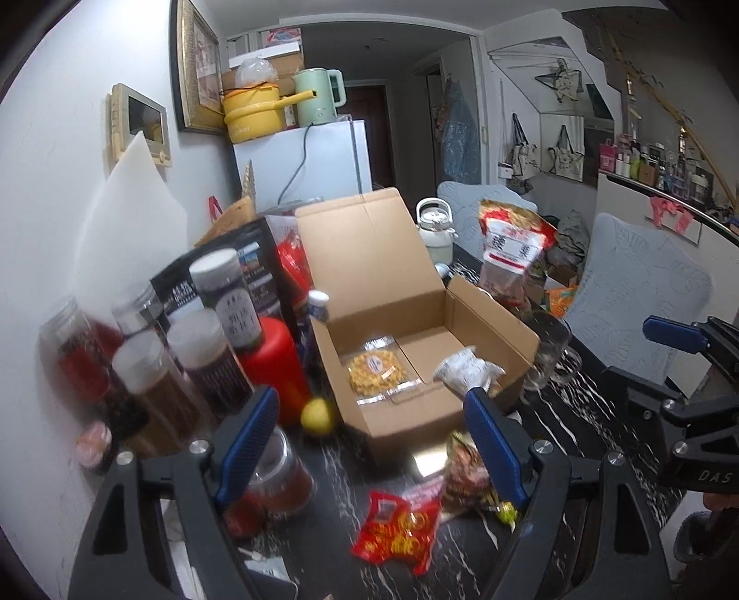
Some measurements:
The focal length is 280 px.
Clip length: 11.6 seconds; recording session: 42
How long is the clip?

11.6 seconds

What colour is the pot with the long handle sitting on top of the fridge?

Yellow

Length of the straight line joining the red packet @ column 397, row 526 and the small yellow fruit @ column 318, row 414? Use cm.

Approx. 18.3cm

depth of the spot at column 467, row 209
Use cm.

Approx. 91.6cm

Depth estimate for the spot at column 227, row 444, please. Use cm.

Approx. 7.2cm

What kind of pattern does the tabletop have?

White marble-like veins on black

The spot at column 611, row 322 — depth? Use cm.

Approx. 59.0cm

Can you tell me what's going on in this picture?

An open cardboard box holding two packaged items sits on a cluttered dark table among jars and snack packets, with gripper arms in the foreground and a fridge and chairs behind.

